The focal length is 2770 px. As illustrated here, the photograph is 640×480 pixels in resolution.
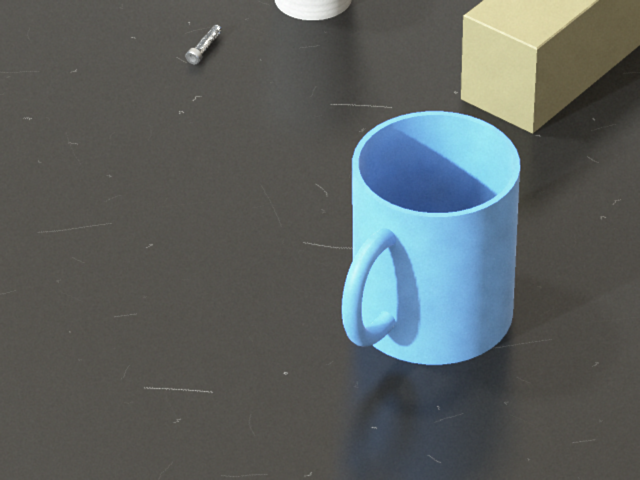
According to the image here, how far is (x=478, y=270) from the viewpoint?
141.9cm

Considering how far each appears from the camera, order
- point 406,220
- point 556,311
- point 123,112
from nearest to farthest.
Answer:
point 406,220
point 556,311
point 123,112

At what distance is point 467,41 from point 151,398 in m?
0.305

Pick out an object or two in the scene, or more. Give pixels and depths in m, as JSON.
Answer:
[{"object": "bolt", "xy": [202, 45], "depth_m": 1.656}]

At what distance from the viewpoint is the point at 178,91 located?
1.634 m

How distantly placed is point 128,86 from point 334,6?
14.0 centimetres

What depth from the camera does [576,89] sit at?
1.620m

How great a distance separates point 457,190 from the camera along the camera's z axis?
148.1 centimetres

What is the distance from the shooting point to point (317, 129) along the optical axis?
160.6cm

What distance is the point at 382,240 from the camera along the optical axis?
1396 millimetres

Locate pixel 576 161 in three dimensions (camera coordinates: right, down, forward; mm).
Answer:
(146, -45, 1581)

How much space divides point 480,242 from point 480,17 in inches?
8.57

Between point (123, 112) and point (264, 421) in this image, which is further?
point (123, 112)

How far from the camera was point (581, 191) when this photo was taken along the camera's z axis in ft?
5.120

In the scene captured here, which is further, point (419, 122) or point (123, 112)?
point (123, 112)

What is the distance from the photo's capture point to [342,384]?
4.737 feet

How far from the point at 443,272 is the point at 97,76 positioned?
325 mm

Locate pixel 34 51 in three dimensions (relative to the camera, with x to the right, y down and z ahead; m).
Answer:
(-0.172, -0.113, 1.665)
